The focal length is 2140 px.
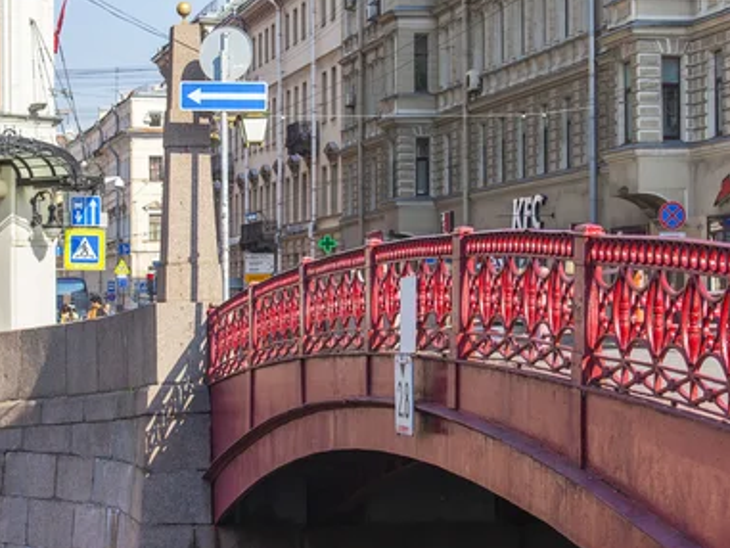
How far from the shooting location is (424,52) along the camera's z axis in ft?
182

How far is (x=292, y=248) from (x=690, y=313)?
2538 inches

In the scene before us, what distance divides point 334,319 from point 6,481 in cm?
859

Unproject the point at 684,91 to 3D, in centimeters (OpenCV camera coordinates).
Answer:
(577, -330, 3894)

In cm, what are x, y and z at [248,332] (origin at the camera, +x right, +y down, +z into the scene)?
(-95, 47, 1735)

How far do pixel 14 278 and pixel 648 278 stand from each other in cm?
2334

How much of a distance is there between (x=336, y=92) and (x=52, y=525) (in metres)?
45.8

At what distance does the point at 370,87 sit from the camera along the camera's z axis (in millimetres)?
60921

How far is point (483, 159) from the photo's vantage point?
50.2m

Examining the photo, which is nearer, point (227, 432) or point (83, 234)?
point (227, 432)

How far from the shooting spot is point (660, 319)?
30.3ft

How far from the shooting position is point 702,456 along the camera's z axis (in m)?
8.60

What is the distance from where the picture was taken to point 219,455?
18170 mm

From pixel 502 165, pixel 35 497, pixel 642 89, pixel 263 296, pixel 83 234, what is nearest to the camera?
pixel 263 296

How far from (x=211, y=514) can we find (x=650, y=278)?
975 centimetres

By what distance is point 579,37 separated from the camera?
4232 centimetres

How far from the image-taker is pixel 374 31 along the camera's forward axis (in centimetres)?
5910

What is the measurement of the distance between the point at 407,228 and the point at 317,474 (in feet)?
125

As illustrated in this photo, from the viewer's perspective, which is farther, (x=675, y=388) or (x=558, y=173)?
(x=558, y=173)

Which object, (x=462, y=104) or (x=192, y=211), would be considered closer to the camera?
(x=192, y=211)

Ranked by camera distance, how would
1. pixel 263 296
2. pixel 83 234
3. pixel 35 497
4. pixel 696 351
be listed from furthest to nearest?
pixel 83 234
pixel 35 497
pixel 263 296
pixel 696 351

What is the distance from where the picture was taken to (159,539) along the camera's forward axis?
725 inches

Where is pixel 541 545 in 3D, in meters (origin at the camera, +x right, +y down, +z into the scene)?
(1.53, 2.36, 18.67)
